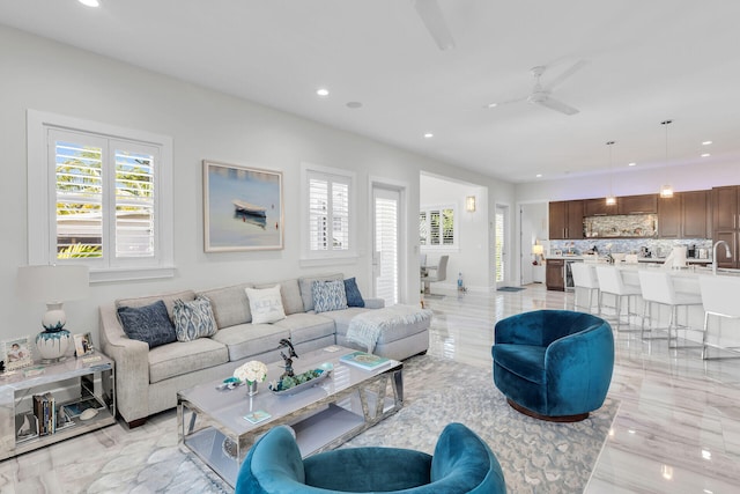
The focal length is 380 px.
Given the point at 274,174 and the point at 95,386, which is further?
the point at 274,174

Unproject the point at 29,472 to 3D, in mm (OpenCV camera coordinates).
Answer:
(-2040, 1351, 2250)

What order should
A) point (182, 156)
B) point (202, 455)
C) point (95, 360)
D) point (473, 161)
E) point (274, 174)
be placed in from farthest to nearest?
point (473, 161)
point (274, 174)
point (182, 156)
point (95, 360)
point (202, 455)

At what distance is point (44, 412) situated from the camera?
8.50ft

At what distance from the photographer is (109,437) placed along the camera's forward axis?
2652 mm

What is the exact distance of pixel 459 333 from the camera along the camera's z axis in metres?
5.45

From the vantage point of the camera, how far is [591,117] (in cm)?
489

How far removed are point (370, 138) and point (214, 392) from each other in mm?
4451

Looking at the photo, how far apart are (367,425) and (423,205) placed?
27.6 ft

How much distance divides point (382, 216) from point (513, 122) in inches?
94.8

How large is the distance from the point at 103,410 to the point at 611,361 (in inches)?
153

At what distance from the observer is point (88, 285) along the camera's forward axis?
288cm

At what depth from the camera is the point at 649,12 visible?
2637 millimetres

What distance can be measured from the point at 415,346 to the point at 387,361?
125cm

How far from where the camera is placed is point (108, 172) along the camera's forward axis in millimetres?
3312

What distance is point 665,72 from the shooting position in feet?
11.8

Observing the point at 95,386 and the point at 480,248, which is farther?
the point at 480,248

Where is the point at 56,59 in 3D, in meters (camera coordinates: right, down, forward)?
(-2.54, -1.52, 3.04)

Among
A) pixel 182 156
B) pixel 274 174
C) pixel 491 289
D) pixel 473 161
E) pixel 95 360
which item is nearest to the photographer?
pixel 95 360

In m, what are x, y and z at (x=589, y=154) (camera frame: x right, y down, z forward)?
(4.12, -1.74, 7.06)

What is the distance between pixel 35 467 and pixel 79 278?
1.23 meters

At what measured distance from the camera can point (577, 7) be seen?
102 inches
